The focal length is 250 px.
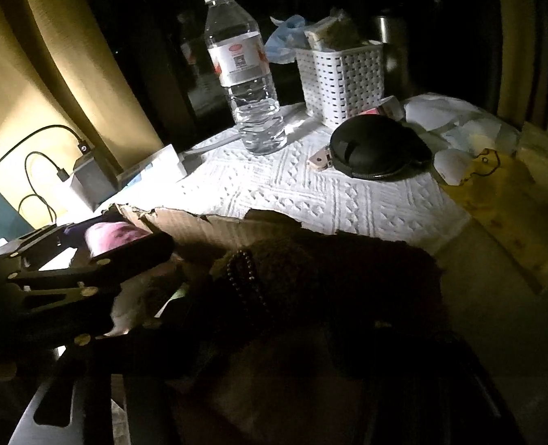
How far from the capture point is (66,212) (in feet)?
1.052

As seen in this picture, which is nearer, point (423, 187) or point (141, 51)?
point (423, 187)

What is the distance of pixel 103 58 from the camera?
0.201m

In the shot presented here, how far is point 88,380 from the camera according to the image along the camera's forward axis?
0.161 ft

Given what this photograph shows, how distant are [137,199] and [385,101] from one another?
1.160ft

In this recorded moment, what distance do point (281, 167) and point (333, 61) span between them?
0.478ft

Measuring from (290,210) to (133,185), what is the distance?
0.215 metres

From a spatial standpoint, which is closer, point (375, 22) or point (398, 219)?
point (398, 219)

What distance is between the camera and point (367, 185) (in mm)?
243

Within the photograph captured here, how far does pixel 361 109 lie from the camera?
11.81 inches

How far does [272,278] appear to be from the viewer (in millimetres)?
111

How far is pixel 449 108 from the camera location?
0.795 ft

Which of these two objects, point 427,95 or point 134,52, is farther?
point 427,95

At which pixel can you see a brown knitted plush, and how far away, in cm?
[283,265], 11.3 cm

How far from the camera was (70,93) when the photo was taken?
0.204 metres

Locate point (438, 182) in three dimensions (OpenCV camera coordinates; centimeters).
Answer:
(17.4, -4.0, 22.0)

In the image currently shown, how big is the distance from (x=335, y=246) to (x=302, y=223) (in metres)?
0.106

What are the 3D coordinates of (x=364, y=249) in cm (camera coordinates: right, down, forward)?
(4.7, 1.4, 12.3)
